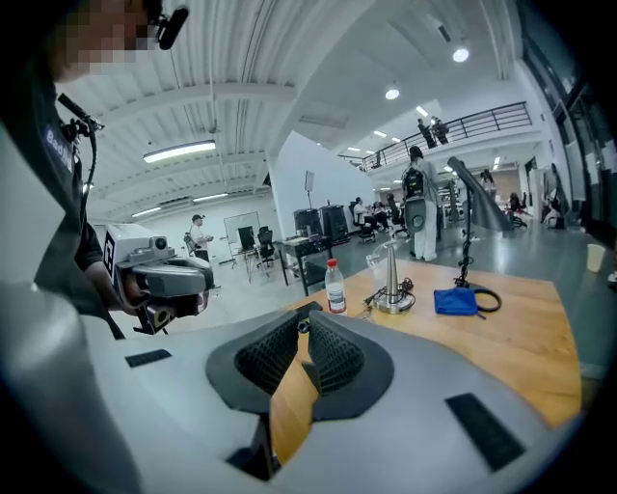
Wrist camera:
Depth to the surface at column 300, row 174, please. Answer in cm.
approximately 326.2 cm
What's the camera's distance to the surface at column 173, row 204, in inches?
approximately 150.1 in
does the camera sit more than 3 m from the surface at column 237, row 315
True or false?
false
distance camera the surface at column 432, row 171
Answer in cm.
approximately 136.5 cm
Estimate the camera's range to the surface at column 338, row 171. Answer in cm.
approximately 377.1 cm
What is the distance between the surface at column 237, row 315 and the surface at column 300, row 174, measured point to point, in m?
approximately 3.144 m
